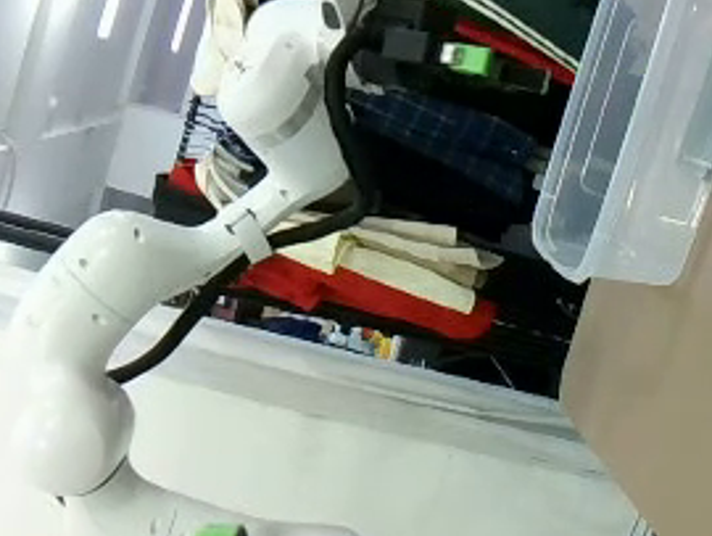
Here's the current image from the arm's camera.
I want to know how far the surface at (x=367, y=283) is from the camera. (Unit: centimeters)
About 208.3 centimeters
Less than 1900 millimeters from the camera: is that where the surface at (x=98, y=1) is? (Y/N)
N
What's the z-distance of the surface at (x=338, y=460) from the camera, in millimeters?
About 1960 millimeters
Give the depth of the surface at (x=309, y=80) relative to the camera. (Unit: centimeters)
About 92.4 centimeters
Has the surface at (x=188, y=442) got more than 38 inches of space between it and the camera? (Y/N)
Y
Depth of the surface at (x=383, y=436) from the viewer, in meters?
About 1.959 meters
